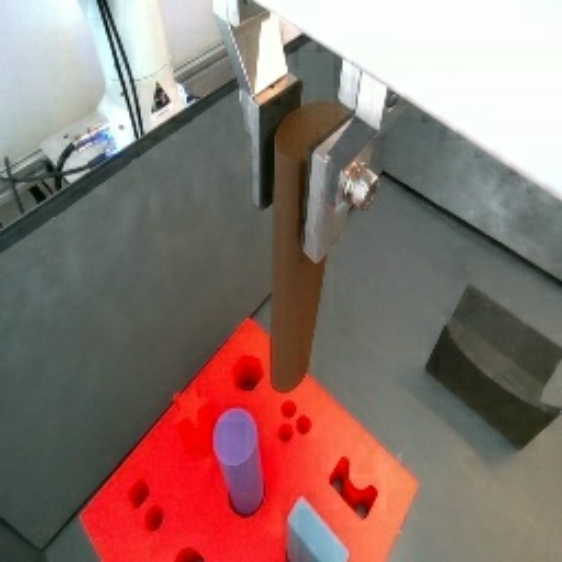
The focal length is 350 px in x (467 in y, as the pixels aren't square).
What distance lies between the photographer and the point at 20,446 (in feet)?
1.12

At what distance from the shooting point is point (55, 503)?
0.36m

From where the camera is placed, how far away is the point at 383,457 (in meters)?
0.34

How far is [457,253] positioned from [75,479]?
56.5cm

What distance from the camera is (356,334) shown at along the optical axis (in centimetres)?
47.0

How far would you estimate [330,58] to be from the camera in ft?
1.85

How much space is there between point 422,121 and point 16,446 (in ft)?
2.19

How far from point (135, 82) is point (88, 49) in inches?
15.95

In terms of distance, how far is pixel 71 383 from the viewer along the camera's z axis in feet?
1.20

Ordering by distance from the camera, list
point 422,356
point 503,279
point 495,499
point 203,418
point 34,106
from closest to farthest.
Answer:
point 203,418
point 495,499
point 422,356
point 503,279
point 34,106

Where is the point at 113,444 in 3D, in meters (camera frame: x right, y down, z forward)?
(-0.183, 0.137, 0.387)

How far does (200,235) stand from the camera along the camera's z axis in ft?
1.46

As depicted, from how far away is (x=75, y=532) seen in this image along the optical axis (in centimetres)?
36.0

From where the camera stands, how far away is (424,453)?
0.39 metres

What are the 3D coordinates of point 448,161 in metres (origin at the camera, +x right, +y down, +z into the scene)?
(0.294, -0.154, 0.575)

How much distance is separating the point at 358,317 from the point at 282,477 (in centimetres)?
21.5

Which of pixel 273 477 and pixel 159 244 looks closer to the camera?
pixel 273 477

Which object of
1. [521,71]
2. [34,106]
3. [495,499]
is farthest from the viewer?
[34,106]

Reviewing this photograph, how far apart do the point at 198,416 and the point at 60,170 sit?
49.5cm

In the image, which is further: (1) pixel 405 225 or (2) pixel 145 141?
(1) pixel 405 225

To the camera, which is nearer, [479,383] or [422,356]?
[479,383]

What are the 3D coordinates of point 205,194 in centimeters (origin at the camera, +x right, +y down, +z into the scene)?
(-9.0, -8.7, 44.9)

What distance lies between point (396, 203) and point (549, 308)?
0.25 metres
